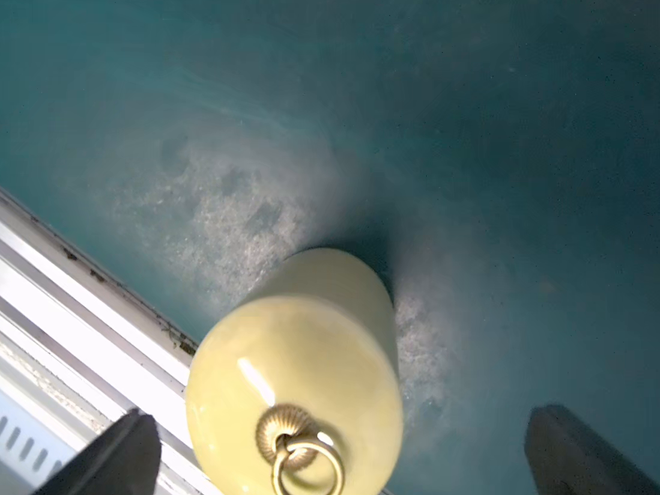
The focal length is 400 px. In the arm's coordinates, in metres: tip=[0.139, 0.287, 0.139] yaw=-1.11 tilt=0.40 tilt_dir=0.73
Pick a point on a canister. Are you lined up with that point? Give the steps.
Canister: at (296, 370)
Spot straight below the gripper: (351, 367)
Offset right in the picture ≈ -0.018 m
Offset up in the picture ≈ 0.000 m
Picture right, in the arm's axes = (cos(yaw), sin(yaw)) = (cos(-1.11), sin(-1.11)) = (0.445, -0.896)
Picture up, in the arm's axes = (-sin(yaw), cos(yaw)) = (0.896, 0.445)
Move = offset right × picture right + offset up × picture up = -0.018 × (0.445, -0.896) + 0.000 × (0.896, 0.445) = (-0.008, 0.016) m
New position = tip + move = (0.139, 0.287) + (-0.008, 0.016) = (0.131, 0.303) m
Distance to move = √((-0.008)² + 0.016²) = 0.018 m
Lined up (within 0.02 m)? 0.018 < 0.02, so yes
